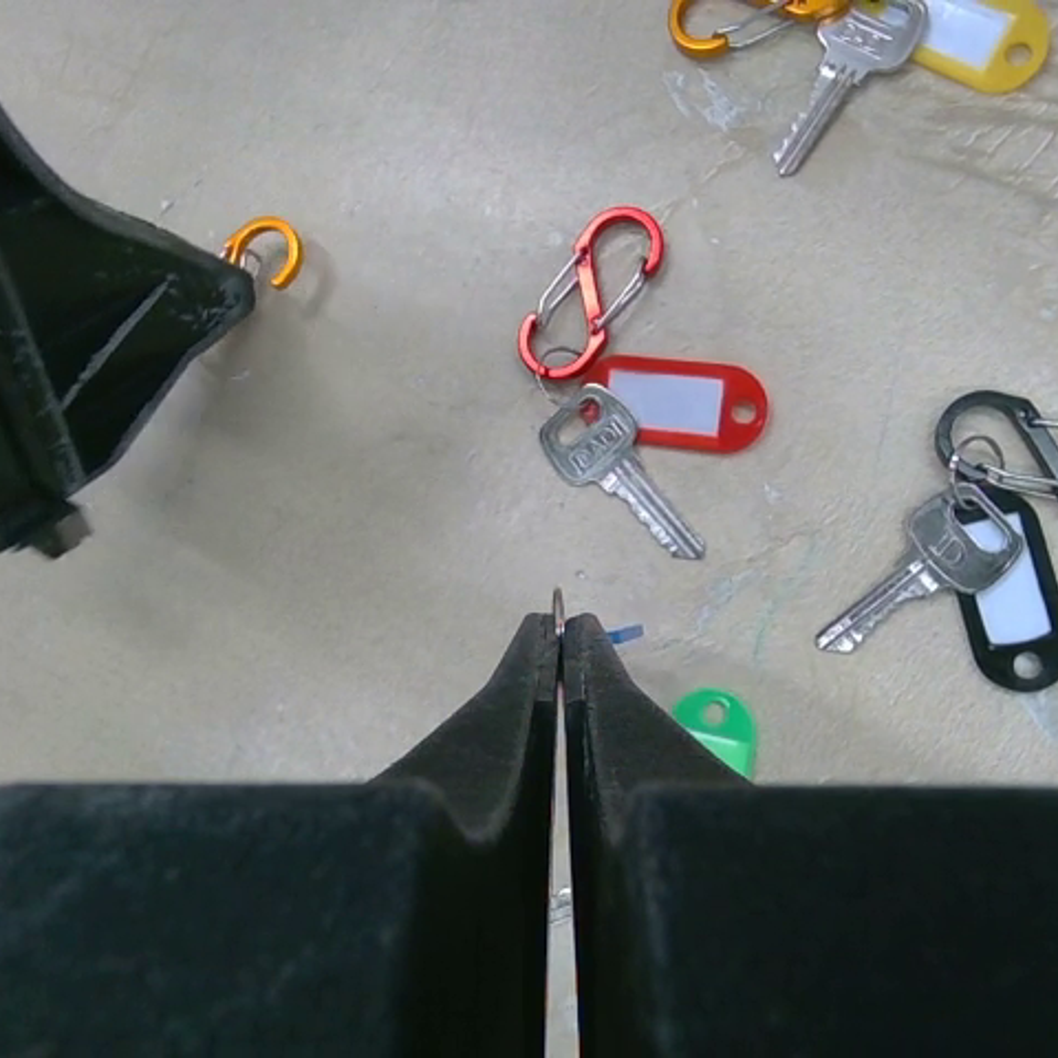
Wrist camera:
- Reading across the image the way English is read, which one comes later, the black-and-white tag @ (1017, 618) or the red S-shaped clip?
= the black-and-white tag
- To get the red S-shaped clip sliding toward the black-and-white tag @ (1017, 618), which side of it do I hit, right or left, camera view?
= left
